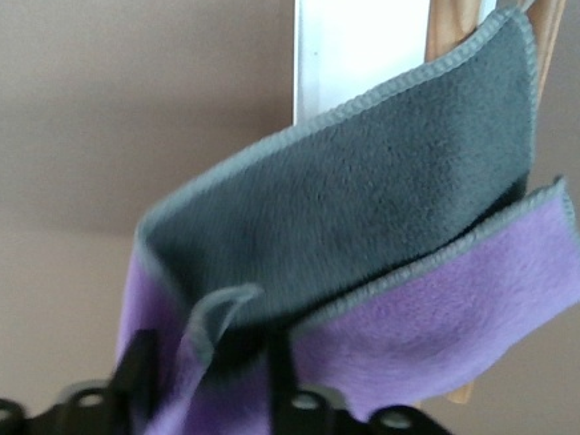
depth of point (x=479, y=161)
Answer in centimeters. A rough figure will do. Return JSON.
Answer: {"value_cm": 17}
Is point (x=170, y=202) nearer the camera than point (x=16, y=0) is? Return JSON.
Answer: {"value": true}
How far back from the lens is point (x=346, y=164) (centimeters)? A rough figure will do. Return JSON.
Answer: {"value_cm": 17}
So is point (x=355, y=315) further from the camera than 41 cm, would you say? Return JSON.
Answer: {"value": false}
